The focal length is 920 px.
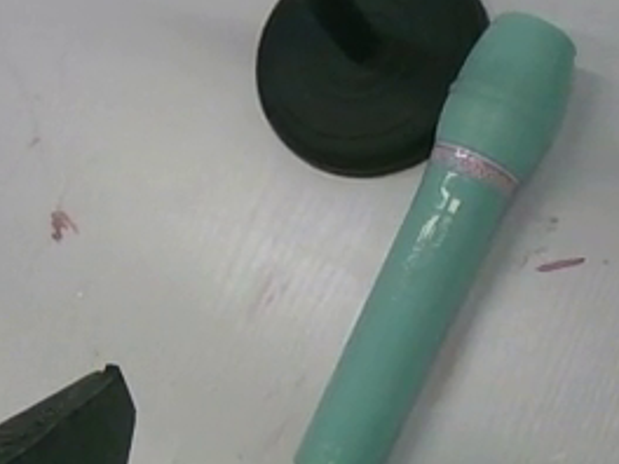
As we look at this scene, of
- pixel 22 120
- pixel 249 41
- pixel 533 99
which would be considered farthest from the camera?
pixel 22 120

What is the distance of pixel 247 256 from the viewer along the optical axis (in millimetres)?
423

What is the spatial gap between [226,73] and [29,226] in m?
0.124

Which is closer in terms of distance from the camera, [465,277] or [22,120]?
[465,277]

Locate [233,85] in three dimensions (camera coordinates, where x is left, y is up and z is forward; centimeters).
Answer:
(3.5, 7.0, 45.1)

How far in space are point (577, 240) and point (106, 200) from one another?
0.227 metres

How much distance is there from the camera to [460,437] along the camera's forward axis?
1.192ft

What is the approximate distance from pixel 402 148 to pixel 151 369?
0.151 meters

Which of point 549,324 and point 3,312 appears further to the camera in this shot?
point 3,312

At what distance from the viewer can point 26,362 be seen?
17.82 inches

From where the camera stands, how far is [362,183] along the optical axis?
0.411 m

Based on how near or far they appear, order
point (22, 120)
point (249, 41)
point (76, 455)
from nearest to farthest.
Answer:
point (76, 455) < point (249, 41) < point (22, 120)

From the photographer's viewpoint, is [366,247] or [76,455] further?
[366,247]

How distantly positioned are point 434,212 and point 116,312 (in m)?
0.168

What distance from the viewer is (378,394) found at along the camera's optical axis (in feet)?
1.152

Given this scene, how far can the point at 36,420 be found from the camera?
12.3cm

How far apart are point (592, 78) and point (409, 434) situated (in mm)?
169

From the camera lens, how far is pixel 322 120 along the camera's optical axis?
0.410 metres

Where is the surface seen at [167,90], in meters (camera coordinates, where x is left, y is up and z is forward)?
(0.068, 0.069, 0.465)

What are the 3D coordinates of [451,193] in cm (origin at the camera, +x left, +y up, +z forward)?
(-5.5, 1.5, 35.5)

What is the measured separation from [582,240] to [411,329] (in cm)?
8.1

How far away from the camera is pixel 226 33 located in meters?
0.461

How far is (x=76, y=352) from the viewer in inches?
17.47
